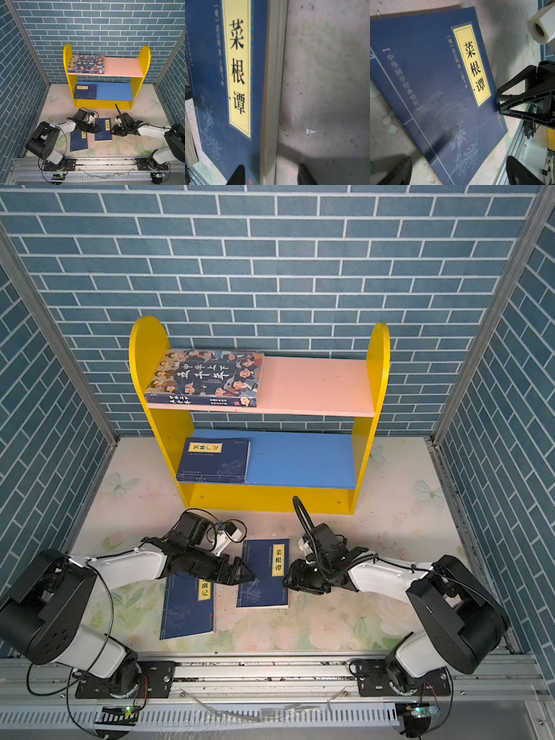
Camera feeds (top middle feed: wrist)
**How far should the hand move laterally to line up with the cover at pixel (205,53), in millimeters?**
Estimate: 61 mm to the left.

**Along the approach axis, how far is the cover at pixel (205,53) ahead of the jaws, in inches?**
That'd be 2.6 in.

